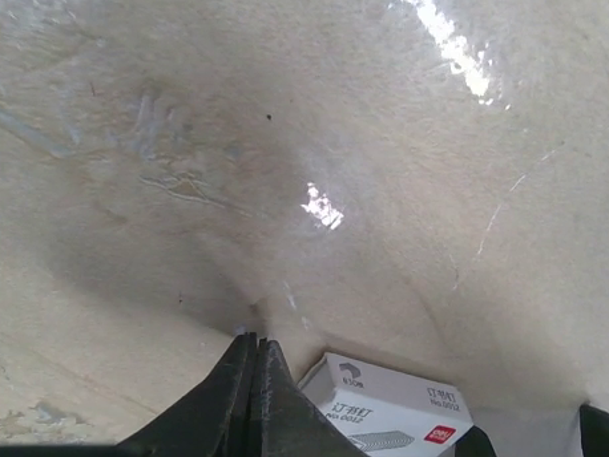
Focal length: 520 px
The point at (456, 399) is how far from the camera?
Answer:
Roughly 6.8 in from the viewpoint.
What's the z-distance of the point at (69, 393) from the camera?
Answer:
The point at (69, 393) sits about 6.1 in away.
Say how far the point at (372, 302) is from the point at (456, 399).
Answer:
Close to 2.1 in.
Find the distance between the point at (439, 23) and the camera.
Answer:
4.4 in, roughly.
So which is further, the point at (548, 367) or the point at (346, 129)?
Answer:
I'd go with the point at (548, 367).
